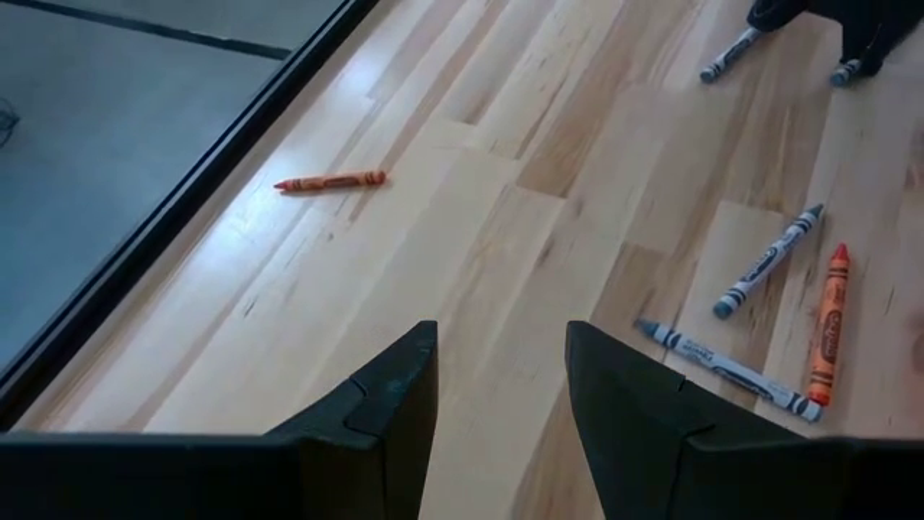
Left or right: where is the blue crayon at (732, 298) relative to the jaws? The blue crayon at (732, 298)? right.
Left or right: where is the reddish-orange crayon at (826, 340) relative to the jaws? The reddish-orange crayon at (826, 340)? right.
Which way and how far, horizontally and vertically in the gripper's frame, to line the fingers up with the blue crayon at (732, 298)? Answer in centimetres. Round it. The gripper should go 13 cm right and 5 cm down.
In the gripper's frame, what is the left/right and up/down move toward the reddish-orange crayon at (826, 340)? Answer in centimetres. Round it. Go 17 cm right and 6 cm down.
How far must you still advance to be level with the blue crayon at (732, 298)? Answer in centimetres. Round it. Roughly 13 cm.
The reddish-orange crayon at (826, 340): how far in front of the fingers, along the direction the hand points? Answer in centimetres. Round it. The reddish-orange crayon at (826, 340) is 11 cm ahead.
